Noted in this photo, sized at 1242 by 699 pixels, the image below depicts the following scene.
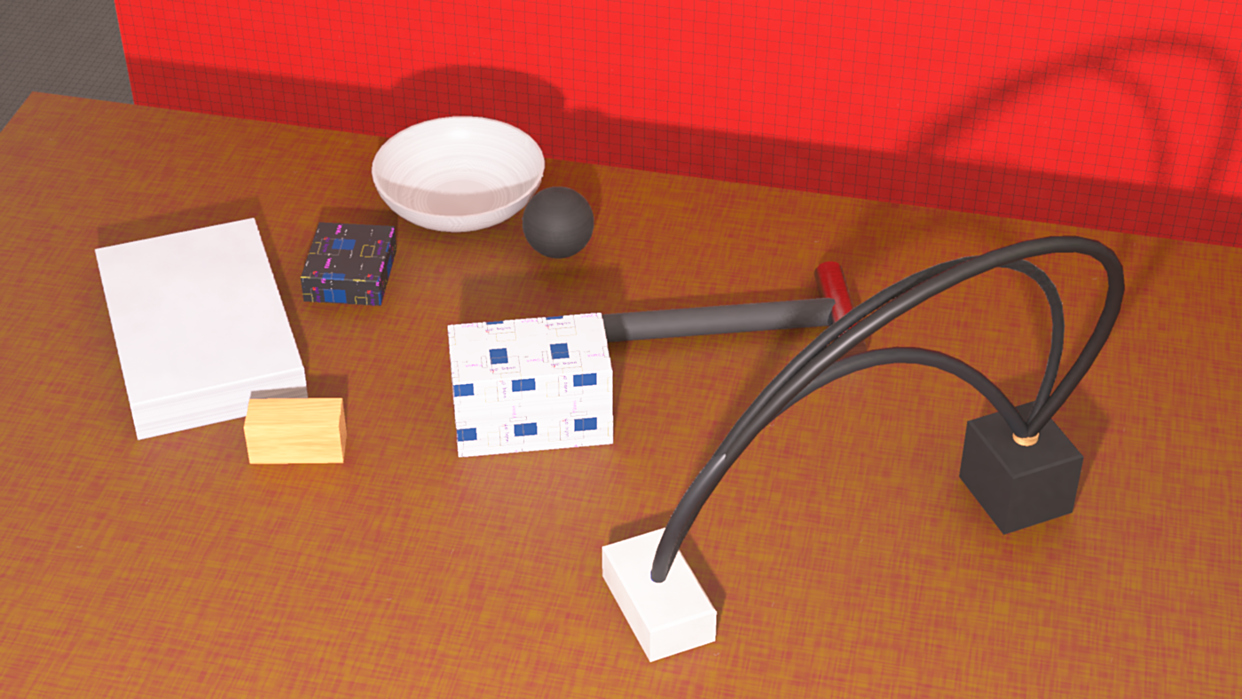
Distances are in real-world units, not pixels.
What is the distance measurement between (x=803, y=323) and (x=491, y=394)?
31.3 cm

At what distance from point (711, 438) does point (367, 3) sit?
2.521ft

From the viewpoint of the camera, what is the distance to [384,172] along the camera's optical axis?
1962mm

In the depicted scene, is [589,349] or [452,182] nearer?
[589,349]

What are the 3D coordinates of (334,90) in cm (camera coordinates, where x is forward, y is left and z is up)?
(232.2, 32.6, 29.4)

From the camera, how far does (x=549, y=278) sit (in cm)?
188.5

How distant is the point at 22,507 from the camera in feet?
5.46

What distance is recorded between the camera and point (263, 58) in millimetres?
2313

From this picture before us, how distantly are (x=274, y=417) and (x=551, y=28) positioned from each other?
689 millimetres

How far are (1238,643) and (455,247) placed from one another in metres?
0.79

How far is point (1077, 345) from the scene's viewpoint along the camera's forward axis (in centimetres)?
181.3

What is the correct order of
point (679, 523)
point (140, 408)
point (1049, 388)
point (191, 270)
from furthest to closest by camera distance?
1. point (191, 270)
2. point (140, 408)
3. point (1049, 388)
4. point (679, 523)

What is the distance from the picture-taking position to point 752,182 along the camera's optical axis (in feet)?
7.47

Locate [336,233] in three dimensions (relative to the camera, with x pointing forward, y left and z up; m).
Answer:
(1.889, 0.263, 0.107)

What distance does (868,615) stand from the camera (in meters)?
1.57

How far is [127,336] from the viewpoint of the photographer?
1762mm

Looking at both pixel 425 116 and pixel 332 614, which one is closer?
pixel 332 614

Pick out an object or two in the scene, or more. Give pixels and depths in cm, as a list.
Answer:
- box [349,263]: 185.5 cm
- bowl [458,173]: 200.1 cm
